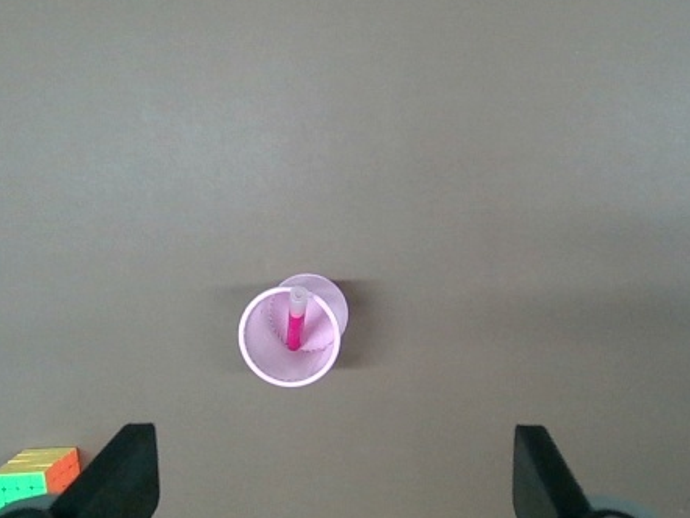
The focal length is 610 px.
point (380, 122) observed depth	60 centimetres
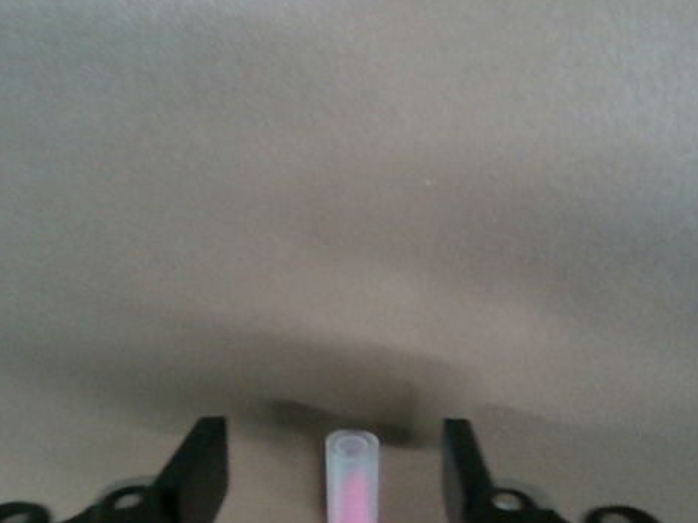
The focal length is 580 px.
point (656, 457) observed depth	16 centimetres
